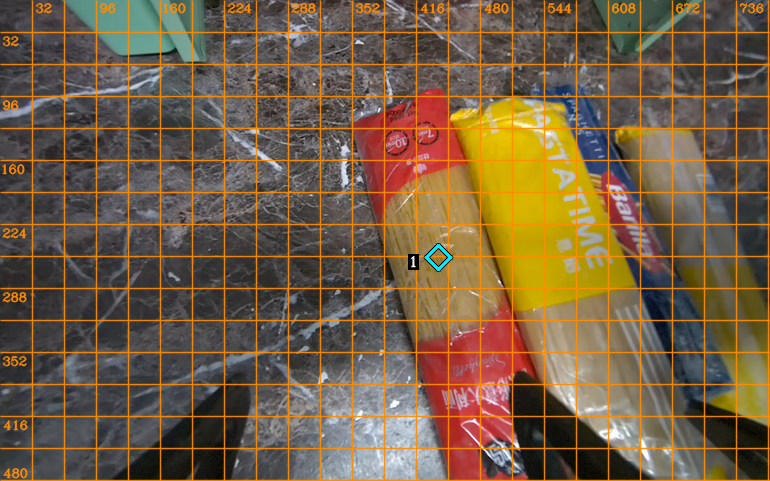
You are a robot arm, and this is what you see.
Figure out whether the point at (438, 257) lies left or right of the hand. right
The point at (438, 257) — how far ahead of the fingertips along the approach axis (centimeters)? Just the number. 10.5
